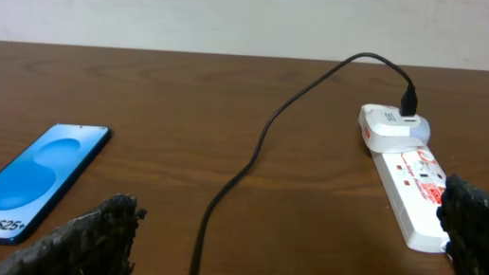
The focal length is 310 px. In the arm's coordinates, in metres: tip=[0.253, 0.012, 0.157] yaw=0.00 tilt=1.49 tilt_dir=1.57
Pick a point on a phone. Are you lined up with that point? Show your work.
Phone: pixel (19, 195)
Spot straight below the gripper: below the image
Offset right in the image ≈ -0.231 m
Offset up in the image ≈ 0.137 m
Image right, in the arm's axes = (cos(yaw), sin(yaw)) = (cos(0.00), sin(0.00)) = (1.000, 0.000)
Image up, in the arm's axes = (-sin(yaw), cos(yaw)) = (0.000, 1.000)
Move = offset right × image right + offset up × image up = -0.231 × (1.000, 0.000) + 0.137 × (0.000, 1.000) = (-0.231, 0.137) m
New position = tip + move = (0.253, 0.012) + (-0.231, 0.137) = (0.022, 0.149) m
Length of the move = √((-0.231)² + 0.137²) = 0.269 m
Lined up (within 0.02 m)? 0.269 ≥ 0.02, so no
